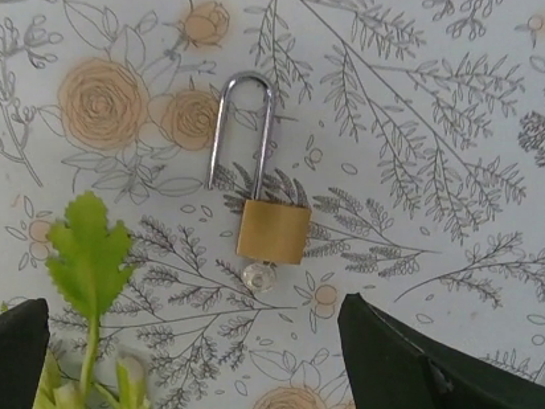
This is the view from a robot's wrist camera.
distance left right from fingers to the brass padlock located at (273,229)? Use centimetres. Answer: Right: 3 centimetres
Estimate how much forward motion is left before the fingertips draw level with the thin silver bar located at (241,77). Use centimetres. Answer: ~12 centimetres
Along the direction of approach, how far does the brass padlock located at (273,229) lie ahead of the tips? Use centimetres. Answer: ~7 centimetres
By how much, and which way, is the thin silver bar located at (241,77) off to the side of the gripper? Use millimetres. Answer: Right: 19 millimetres
